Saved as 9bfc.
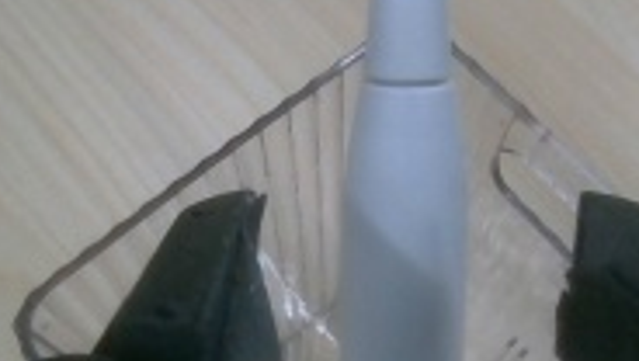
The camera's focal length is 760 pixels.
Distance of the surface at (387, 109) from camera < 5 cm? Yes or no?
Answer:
No.
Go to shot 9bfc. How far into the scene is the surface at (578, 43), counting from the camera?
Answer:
About 28.0 cm.
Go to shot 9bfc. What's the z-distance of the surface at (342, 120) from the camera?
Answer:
About 15.0 cm.
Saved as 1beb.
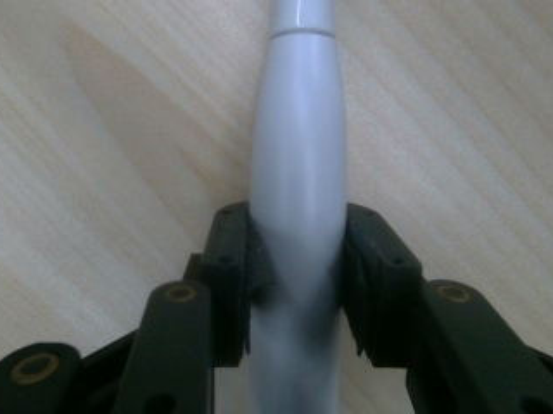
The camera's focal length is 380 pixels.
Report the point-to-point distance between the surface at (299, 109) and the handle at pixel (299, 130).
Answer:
About 0.4 cm.
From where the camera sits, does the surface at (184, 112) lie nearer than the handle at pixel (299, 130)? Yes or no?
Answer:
No.
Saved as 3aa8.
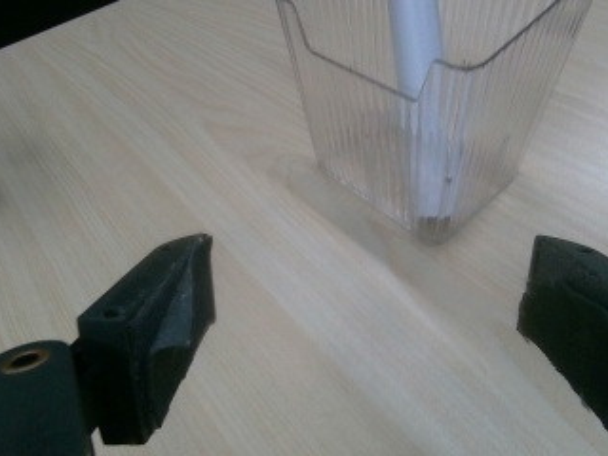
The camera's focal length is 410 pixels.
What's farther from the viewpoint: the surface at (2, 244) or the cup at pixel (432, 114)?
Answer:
The surface at (2, 244).
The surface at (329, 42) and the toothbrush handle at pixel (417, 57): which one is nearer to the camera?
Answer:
The toothbrush handle at pixel (417, 57).
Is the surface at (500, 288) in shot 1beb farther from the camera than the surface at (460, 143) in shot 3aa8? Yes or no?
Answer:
No.
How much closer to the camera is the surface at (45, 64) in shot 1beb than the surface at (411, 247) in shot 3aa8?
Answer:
11.2 cm.
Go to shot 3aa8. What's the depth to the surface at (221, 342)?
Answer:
About 20.0 cm.
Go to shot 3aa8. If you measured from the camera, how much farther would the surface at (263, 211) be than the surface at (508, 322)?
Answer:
About 6.2 cm.
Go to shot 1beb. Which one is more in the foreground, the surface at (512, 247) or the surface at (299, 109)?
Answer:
The surface at (299, 109).
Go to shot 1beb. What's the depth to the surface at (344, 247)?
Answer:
About 9.0 cm.
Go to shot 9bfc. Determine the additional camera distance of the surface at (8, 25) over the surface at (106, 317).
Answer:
About 15.1 cm.
